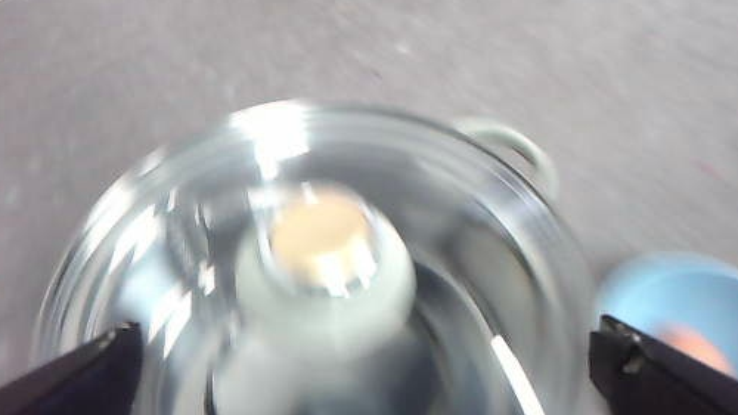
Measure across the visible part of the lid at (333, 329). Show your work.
Real size ≈ 24.0 cm
Opposite edges: (39, 329), (583, 329)
Apparent size = 583 − 39 = 544 px
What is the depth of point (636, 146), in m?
0.518
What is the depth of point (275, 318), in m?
0.261
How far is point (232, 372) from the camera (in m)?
0.298
